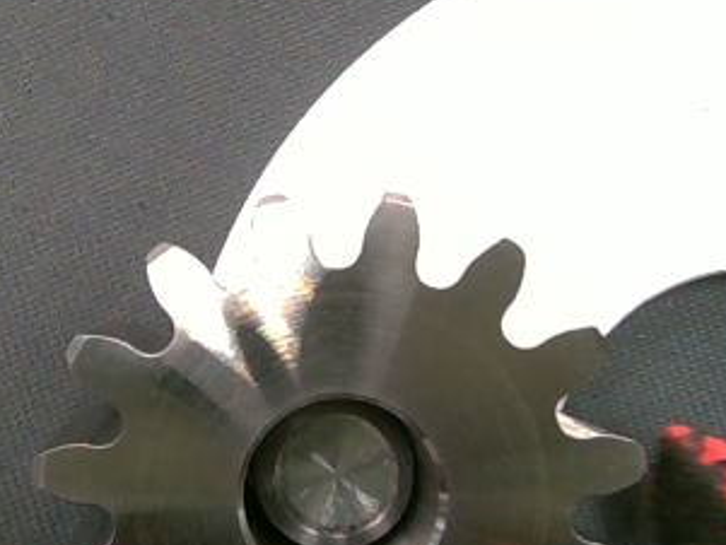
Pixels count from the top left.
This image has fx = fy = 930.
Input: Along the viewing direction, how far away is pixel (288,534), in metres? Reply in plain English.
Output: Measured from the camera, pixel (288,534) is 0.086 m away.
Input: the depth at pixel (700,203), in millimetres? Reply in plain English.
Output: Pixel (700,203) appears at a camera distance of 113 mm.
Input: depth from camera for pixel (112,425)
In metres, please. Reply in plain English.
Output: Looking through the camera, pixel (112,425) is about 0.105 m away.
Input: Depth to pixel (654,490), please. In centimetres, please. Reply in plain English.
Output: Measured from the camera, pixel (654,490) is 10.5 cm away.
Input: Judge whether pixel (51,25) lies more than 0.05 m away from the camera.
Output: yes
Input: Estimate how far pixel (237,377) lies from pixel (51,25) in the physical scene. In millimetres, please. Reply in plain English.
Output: A string stretched from pixel (51,25) to pixel (237,377) would measure 54 mm.
